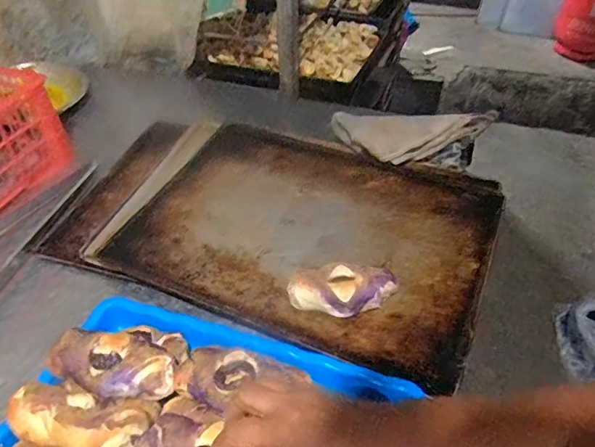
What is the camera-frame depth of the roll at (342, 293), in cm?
54.0
